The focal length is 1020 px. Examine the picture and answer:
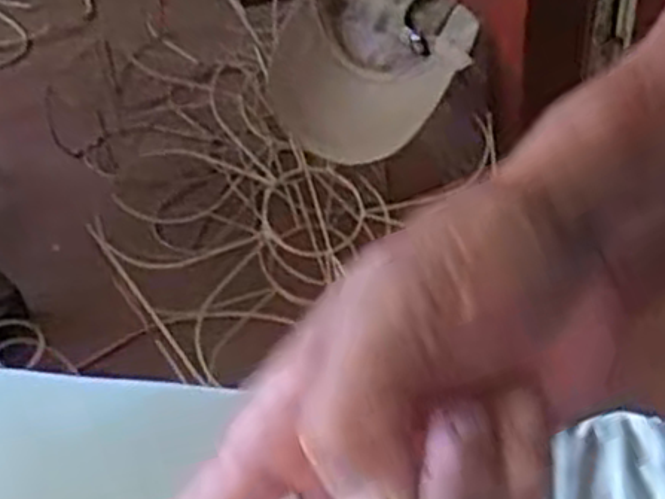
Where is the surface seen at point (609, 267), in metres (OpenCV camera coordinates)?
(0.079, 0.005, 0.284)

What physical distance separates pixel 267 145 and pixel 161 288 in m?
0.168

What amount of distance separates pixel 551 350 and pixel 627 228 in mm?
45

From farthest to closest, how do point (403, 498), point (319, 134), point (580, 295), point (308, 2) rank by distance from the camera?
point (308, 2)
point (319, 134)
point (580, 295)
point (403, 498)

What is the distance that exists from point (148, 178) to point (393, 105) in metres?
0.327

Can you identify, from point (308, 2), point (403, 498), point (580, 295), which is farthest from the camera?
point (308, 2)

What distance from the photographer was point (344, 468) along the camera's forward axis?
9.09 inches

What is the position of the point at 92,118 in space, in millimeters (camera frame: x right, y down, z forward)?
(-264, -145, 1208)

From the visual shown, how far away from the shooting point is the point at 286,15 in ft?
3.348

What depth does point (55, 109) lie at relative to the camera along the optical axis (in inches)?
47.17

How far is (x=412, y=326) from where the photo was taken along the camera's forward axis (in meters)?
0.239

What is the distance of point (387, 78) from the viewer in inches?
37.70

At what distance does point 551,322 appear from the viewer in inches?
10.75

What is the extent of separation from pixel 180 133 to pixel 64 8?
384mm

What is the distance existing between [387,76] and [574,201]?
0.693 metres

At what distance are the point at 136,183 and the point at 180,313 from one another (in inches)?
7.58

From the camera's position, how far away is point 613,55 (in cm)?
94.6

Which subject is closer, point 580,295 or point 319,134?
point 580,295

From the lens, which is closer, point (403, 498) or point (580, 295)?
point (403, 498)

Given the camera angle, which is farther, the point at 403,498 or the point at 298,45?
the point at 298,45

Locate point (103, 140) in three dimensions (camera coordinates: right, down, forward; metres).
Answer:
(-0.257, -0.122, 1.225)

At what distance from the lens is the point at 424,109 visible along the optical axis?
0.908 meters

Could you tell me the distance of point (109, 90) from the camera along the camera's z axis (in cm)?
120.2
